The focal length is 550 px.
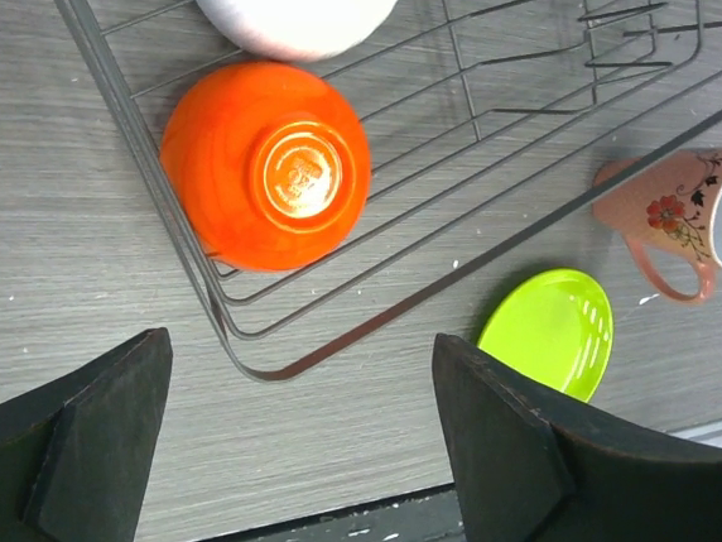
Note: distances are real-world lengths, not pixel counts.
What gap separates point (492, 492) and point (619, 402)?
509 mm

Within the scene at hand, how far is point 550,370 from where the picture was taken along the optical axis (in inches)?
18.94

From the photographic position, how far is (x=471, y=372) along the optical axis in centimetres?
11.6

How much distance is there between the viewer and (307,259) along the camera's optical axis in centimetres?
26.8

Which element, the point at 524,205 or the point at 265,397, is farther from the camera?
the point at 524,205

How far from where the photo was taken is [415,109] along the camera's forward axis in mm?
359

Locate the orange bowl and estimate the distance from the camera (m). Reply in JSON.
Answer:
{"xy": [266, 163], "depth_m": 0.233}

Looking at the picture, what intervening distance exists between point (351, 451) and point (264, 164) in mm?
251

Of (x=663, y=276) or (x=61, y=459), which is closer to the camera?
(x=61, y=459)

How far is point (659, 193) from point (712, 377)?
1.088 ft

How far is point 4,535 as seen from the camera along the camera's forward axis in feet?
0.210

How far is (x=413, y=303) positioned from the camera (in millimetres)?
398

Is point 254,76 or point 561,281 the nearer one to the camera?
point 254,76

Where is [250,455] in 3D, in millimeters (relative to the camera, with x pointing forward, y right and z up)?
(363, -75, -125)

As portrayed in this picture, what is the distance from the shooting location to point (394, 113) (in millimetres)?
352

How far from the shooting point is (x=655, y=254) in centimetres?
52.0

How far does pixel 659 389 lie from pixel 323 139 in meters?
0.497

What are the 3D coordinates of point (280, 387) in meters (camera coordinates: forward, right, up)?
(0.362, -0.054, -0.078)
